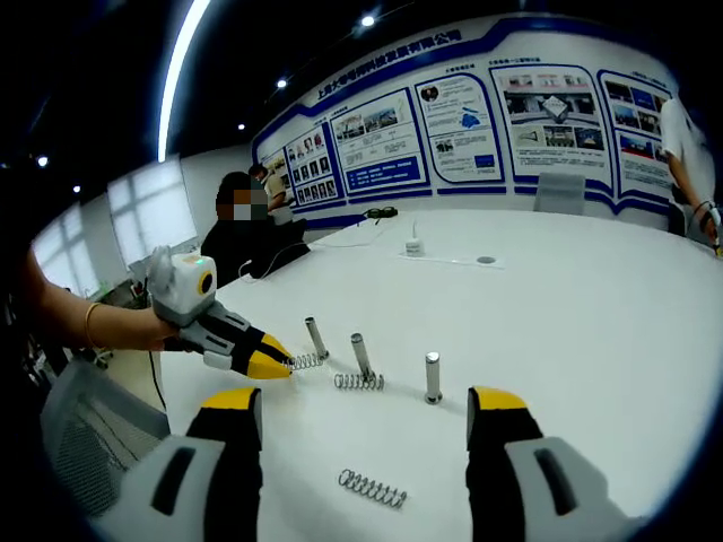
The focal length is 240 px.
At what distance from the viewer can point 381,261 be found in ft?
1.900

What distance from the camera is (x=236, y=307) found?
1.674 feet

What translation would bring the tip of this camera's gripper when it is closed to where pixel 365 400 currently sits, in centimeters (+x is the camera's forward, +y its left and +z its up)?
(9.2, 0.5, -6.0)

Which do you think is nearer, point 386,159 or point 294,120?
point 386,159

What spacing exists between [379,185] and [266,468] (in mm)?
2795

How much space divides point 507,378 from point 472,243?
1.455 ft

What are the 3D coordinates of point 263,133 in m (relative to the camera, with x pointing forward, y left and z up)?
(3.581, 1.931, 2.748)

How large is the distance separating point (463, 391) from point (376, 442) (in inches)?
3.75

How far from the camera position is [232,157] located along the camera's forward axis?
3956mm

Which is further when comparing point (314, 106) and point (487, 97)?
point (314, 106)

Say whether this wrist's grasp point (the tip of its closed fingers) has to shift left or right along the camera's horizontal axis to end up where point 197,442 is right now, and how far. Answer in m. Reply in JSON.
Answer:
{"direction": "left", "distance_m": 0.067}

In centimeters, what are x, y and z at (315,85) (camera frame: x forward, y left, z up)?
(240.5, 68.9, 266.4)

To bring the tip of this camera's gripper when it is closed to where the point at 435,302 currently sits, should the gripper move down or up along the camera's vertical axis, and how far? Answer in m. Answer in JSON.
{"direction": "up", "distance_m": 0.026}

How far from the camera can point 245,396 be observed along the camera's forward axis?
9.6 cm

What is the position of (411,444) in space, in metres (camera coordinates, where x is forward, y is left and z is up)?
(0.161, -0.038, -0.138)

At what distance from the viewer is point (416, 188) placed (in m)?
2.338

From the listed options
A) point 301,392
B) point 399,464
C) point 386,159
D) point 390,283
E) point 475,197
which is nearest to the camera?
point 399,464

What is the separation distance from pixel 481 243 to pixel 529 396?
462 millimetres

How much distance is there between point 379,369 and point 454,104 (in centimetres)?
230.0

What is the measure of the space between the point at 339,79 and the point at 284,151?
5.482ft

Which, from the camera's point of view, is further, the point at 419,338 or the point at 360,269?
the point at 360,269

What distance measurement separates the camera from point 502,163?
1.635 m

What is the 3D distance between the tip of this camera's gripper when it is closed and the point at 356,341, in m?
0.098

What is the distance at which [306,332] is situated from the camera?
35.5 centimetres

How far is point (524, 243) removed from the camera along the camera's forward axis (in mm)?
498

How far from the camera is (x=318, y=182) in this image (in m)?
3.264

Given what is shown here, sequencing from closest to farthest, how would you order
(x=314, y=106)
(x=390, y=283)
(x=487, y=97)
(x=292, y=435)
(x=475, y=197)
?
1. (x=292, y=435)
2. (x=390, y=283)
3. (x=487, y=97)
4. (x=475, y=197)
5. (x=314, y=106)
